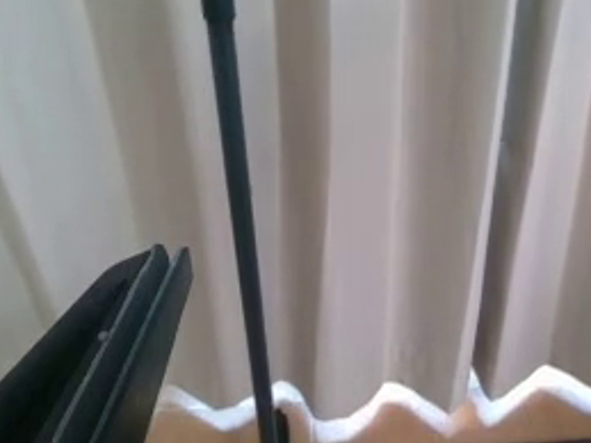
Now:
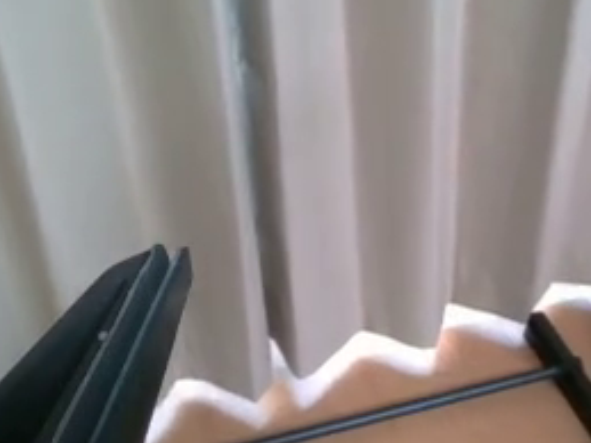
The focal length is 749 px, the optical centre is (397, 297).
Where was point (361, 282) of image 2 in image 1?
[557, 318]
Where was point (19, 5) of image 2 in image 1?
[350, 90]
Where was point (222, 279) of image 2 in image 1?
[447, 312]
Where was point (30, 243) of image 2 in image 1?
[309, 266]
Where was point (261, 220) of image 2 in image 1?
[489, 268]
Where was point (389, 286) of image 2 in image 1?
[582, 325]
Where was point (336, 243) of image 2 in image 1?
[544, 293]
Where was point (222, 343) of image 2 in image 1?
[432, 363]
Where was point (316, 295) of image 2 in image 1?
[518, 335]
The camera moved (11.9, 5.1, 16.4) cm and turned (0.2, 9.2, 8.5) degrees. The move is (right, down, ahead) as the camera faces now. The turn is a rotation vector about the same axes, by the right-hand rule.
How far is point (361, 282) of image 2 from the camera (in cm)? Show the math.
Same point in image 1: (557, 318)
Lens distortion: small
Corrected for the turn = (557, 318) rotated by (-0.2, -9.2, -8.5) degrees = (436, 306)
Parallax in x = 436 − 361 = 75 px
Pixels from centre = 436 − 397 = 39 px
Depth = (focal length × move right − pixels from centre × move ahead) / parallax = (749 × 11.9 − 39 × 16.4) / 75 = (8913.1 − 639.6) / 75 = 8273.5 / 75 = 110.3 cm
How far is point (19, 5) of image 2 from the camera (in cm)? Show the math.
Same point in image 1: (350, 90)
Lens distortion: small
Corrected for the turn = (350, 90) rotated by (-0.2, -9.2, -8.5) degrees = (196, 106)
Parallax in x = 196 − 19 = 177 px
Pixels from centre = 196 − 397 = -201 px
Depth = (focal length × move right − pixels from centre × move ahead) / parallax = (749 × 11.9 − (-201) × 16.4) / 177 = (8913.1 − (-3296.4)) / 177 = 12209.5 / 177 = 69.0 cm
